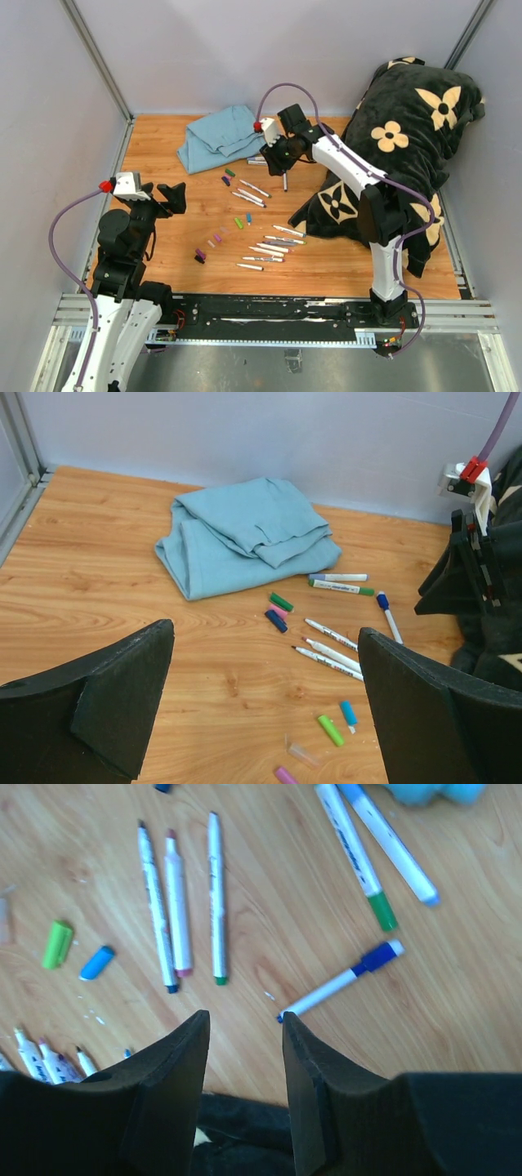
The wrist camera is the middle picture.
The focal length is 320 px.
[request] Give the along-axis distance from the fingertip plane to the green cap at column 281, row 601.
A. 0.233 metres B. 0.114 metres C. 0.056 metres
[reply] A. 0.233 metres
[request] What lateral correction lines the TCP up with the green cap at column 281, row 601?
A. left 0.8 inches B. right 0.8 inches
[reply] B. right 0.8 inches
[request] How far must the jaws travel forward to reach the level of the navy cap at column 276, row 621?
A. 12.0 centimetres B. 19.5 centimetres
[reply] B. 19.5 centimetres
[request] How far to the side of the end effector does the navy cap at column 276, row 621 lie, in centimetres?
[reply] right 1.2 centimetres
